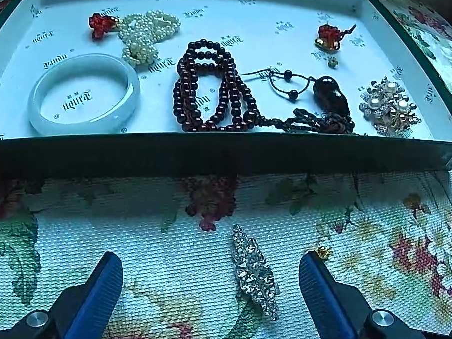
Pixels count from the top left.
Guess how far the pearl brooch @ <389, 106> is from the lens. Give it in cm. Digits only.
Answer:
18.1
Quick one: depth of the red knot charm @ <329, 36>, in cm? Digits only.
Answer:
21.7
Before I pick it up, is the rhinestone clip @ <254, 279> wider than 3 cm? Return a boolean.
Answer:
False
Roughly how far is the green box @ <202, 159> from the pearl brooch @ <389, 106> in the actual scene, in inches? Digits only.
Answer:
5.5
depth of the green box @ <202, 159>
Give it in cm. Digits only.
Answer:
14.0
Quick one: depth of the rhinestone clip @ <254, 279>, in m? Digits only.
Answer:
0.126
